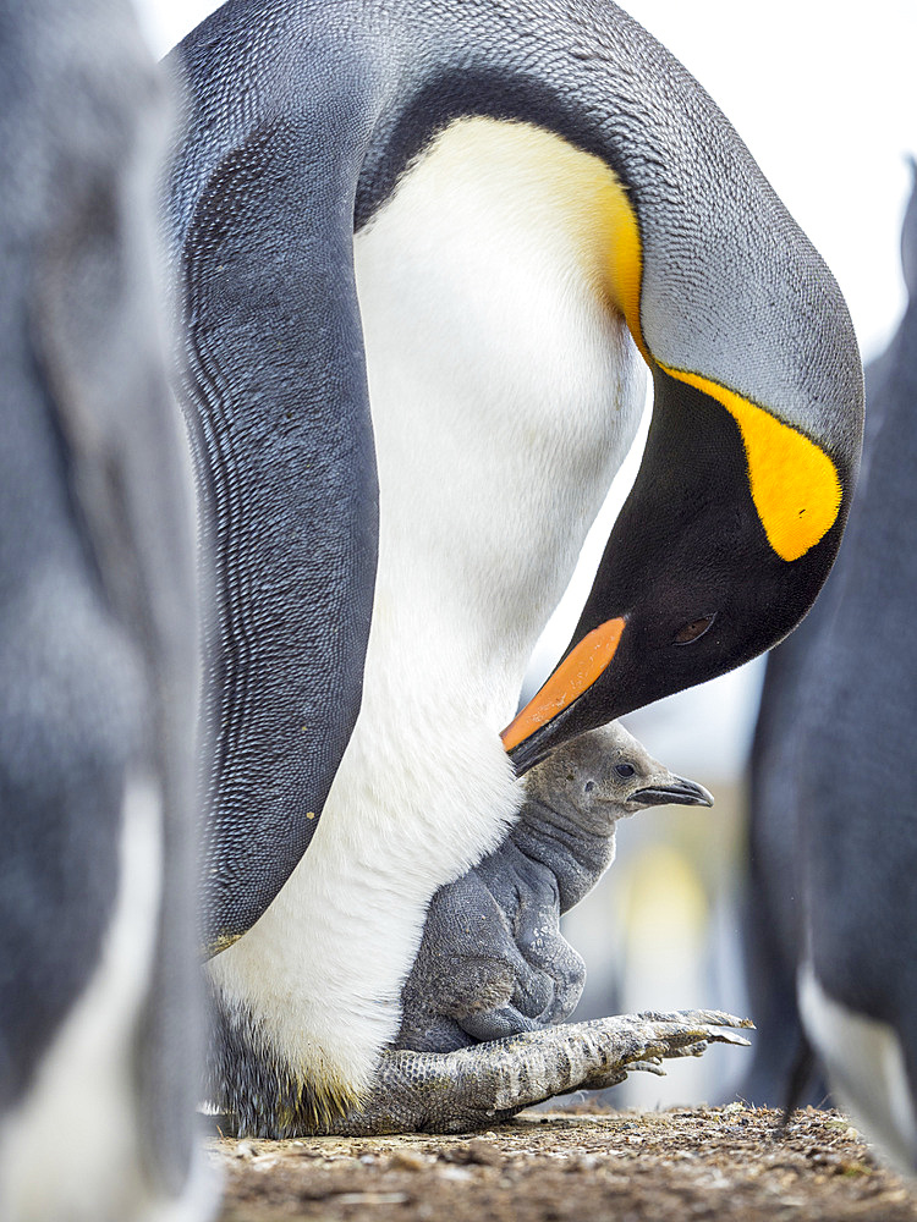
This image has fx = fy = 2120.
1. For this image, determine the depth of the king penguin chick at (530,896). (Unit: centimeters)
About 83 cm.
